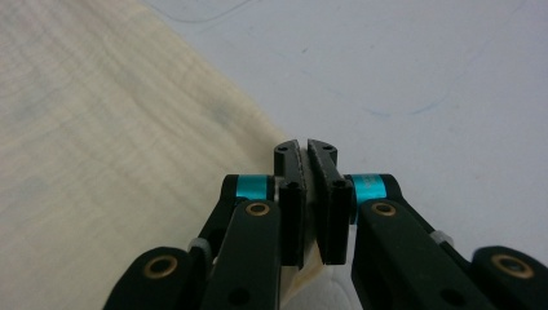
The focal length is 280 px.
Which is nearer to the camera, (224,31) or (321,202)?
(321,202)

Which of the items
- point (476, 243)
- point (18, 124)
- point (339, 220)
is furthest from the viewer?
point (18, 124)

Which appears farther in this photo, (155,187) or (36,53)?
(36,53)

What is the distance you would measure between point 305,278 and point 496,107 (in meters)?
0.13

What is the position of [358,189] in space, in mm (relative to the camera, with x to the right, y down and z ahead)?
(24, 10, 79)

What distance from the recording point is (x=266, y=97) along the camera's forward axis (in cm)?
14.6

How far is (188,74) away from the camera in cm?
14.5

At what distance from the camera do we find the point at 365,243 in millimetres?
68

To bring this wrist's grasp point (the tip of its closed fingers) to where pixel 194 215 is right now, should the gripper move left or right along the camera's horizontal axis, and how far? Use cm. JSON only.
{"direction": "left", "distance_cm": 4.1}

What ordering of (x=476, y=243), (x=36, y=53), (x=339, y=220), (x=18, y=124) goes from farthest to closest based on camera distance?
(x=36, y=53) → (x=18, y=124) → (x=476, y=243) → (x=339, y=220)

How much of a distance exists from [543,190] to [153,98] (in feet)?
0.60

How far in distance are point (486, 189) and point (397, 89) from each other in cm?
6.2

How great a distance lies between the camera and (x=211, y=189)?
0.12m

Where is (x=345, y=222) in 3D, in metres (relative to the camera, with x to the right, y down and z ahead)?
(0.020, 0.019, 0.077)

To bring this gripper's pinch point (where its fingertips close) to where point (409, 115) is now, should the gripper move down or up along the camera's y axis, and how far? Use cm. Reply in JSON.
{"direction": "up", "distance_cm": 2.6}

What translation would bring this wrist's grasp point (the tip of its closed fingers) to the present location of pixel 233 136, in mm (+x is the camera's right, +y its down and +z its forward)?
(-26, -14, 6)

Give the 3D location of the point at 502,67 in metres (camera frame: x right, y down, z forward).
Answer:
(0.127, -0.048, 0.155)

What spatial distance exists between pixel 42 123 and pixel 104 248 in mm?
78

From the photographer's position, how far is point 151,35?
0.544 feet

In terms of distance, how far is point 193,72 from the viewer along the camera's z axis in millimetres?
146

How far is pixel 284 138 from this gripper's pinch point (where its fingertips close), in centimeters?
1.4

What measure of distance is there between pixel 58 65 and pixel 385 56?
18.6 centimetres

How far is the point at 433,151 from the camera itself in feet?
0.42

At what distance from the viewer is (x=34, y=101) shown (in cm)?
14.6

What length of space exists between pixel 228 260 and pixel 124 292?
1.9 centimetres

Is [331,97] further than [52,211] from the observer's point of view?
Yes

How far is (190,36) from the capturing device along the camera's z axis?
16.9 centimetres
